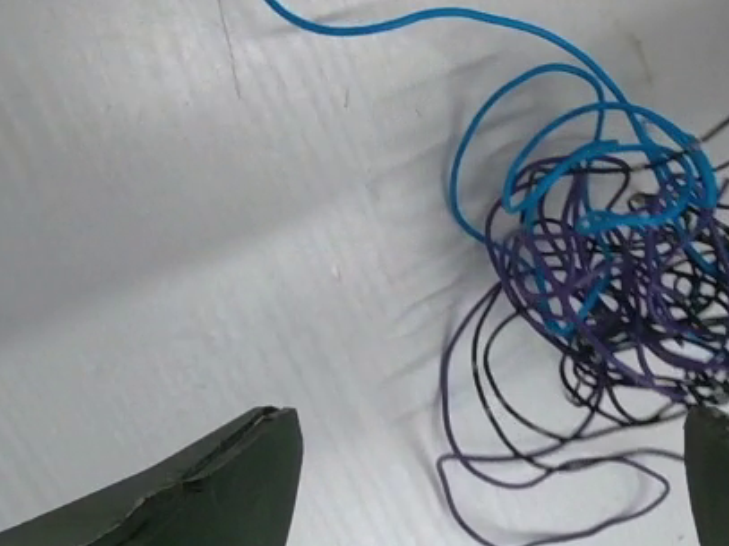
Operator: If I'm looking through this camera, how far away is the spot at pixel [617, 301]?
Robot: approximately 21.7 cm
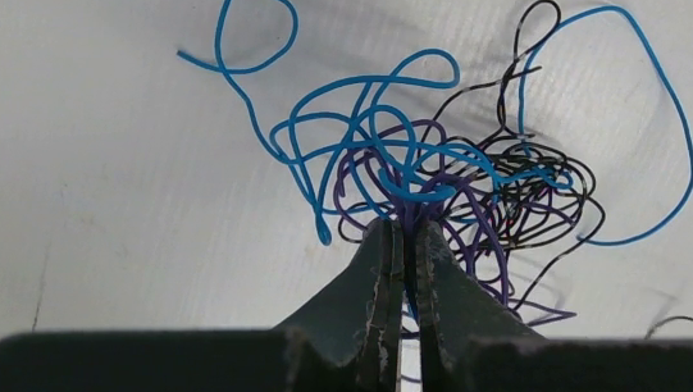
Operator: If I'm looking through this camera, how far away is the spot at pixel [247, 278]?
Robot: approximately 26.3 cm
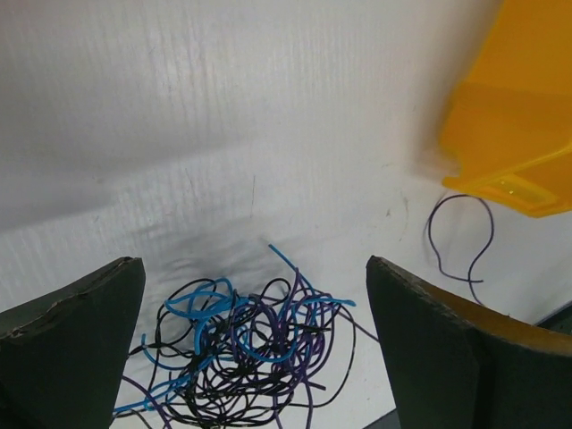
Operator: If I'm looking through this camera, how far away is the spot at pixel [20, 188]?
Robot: approximately 14.7 cm
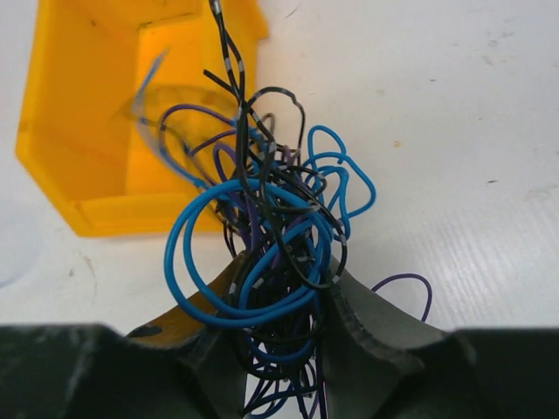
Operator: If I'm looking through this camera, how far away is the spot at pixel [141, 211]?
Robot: approximately 22.2 cm
